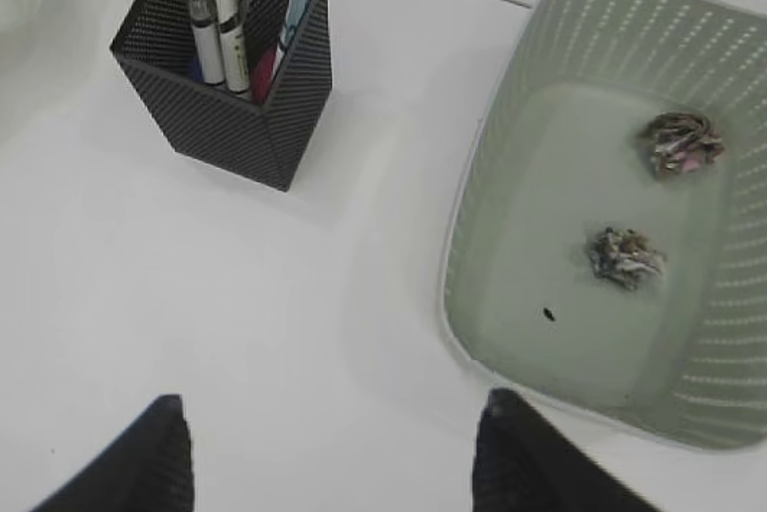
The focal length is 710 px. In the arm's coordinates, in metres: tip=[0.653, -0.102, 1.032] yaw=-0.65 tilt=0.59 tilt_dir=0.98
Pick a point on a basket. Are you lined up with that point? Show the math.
Basket: pixel (683, 359)
Spot straight below the gripper: (338, 389)
Error right in the image ≈ 0.173 m
Error up in the image ≈ 0.015 m
Image right, in the arm's axes = (cos(yaw), sin(yaw)) = (cos(-0.65), sin(-0.65)) = (0.796, -0.605)
Image up, in the arm's axes = (-sin(yaw), cos(yaw)) = (0.605, 0.796)
Move = error right · image right + error up · image up = 0.173 · (0.796, -0.605) + 0.015 · (0.605, 0.796) = (0.147, -0.093) m
Target = tip + move = (0.653, -0.102) + (0.147, -0.093) = (0.800, -0.195) m
Length of the move = √(0.147² + (-0.093)²) = 0.174 m
Lined up (within 0.02 m)? 0.174 ≥ 0.02, so no
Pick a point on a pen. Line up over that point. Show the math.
Pen: pixel (202, 22)
Spot straight below the gripper: (338, 389)
Error right in the image ≈ -0.060 m
Error up in the image ≈ 0.169 m
Image right, in the arm's axes = (cos(yaw), sin(yaw)) = (cos(-0.65), sin(-0.65)) = (0.796, -0.605)
Image up, in the arm's axes = (-sin(yaw), cos(yaw)) = (0.605, 0.796)
Move = error right · image right + error up · image up = -0.060 · (0.796, -0.605) + 0.169 · (0.605, 0.796) = (0.054, 0.171) m
Target = tip + move = (0.653, -0.102) + (0.054, 0.171) = (0.707, 0.069) m
Length of the move = √(0.054² + 0.171²) = 0.179 m
Lined up to begin with (within 0.02 m)? 0.179 ≥ 0.02, so no
